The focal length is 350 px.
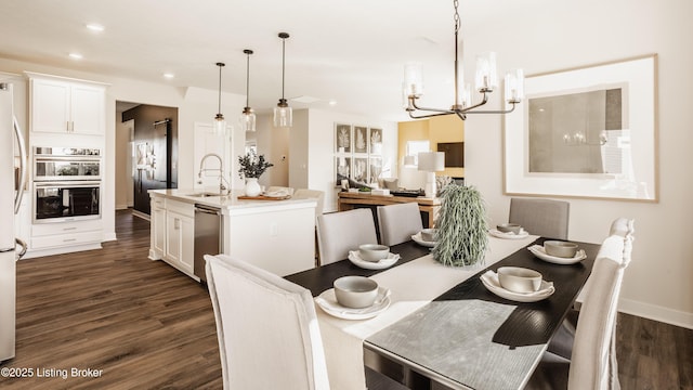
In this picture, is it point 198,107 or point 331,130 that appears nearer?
point 198,107

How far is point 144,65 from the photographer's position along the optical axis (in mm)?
4965

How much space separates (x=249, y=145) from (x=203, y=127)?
4.22m

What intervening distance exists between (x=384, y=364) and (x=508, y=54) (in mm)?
3362

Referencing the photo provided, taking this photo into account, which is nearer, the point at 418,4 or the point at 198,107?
the point at 418,4

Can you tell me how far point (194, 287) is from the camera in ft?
11.2

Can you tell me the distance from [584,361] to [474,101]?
10.6 ft

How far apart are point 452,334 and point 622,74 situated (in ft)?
9.60

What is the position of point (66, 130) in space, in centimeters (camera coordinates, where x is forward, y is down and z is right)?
(474, -88, -382)

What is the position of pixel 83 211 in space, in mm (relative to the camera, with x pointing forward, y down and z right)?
(4902, 237, -3707)

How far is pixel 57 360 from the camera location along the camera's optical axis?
2.12 m

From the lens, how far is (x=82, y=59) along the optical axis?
15.4ft

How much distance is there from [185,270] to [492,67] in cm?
341

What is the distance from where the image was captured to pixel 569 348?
1.43 metres

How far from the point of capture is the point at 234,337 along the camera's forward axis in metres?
1.09

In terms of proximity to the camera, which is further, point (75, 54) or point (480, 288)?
point (75, 54)

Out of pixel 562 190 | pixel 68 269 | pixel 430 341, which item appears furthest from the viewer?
pixel 68 269

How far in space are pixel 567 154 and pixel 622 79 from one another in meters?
0.68

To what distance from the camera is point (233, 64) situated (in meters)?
4.94

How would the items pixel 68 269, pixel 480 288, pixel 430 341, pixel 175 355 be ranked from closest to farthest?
1. pixel 430 341
2. pixel 480 288
3. pixel 175 355
4. pixel 68 269

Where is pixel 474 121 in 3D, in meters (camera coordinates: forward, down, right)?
(3.61, -0.76, 1.33)

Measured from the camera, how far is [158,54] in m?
4.49

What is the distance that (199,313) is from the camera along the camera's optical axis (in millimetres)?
2826
